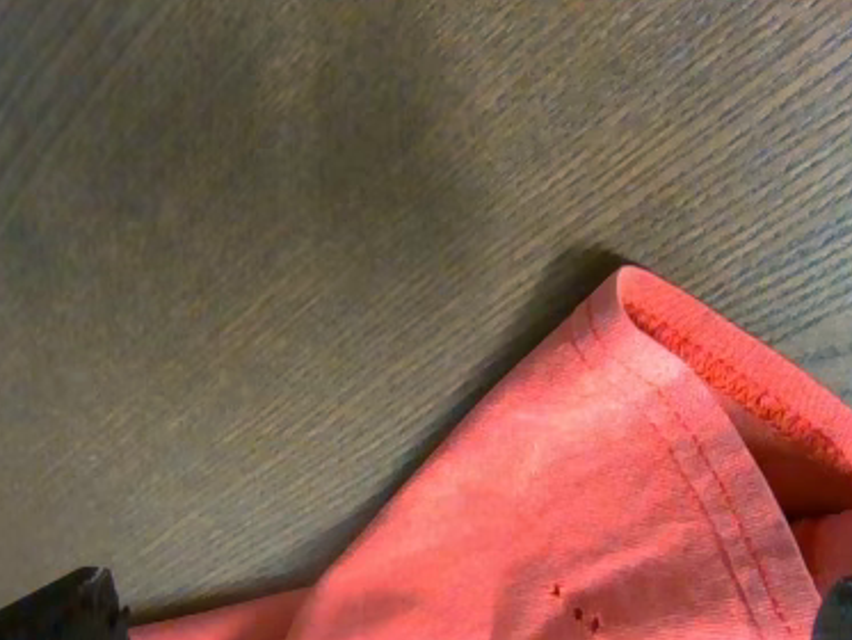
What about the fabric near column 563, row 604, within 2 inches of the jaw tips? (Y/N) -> N
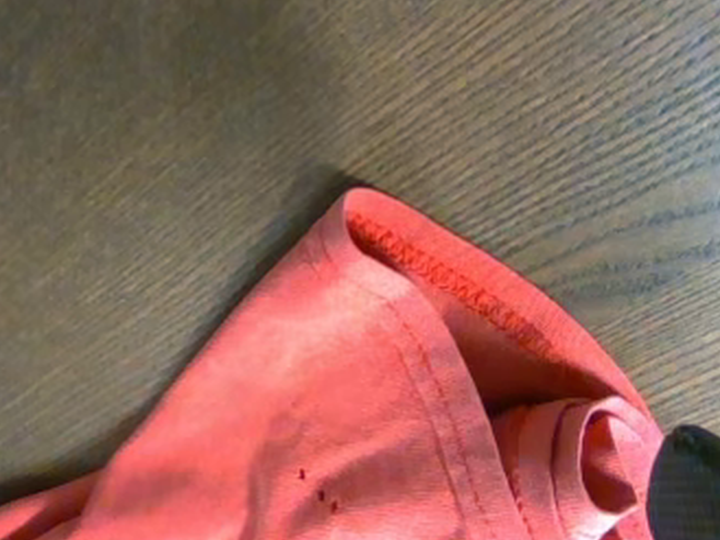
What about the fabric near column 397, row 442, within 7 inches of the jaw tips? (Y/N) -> Y
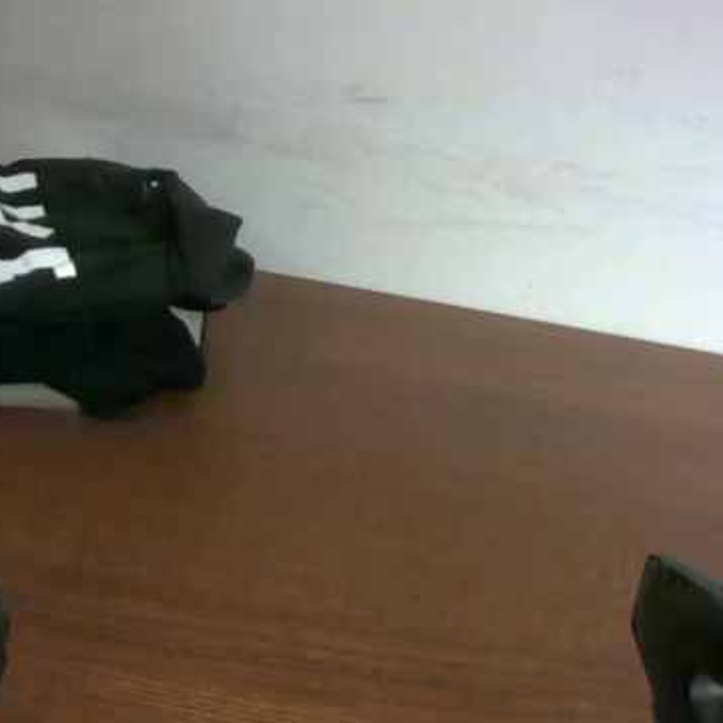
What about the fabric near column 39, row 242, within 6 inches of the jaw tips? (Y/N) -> N
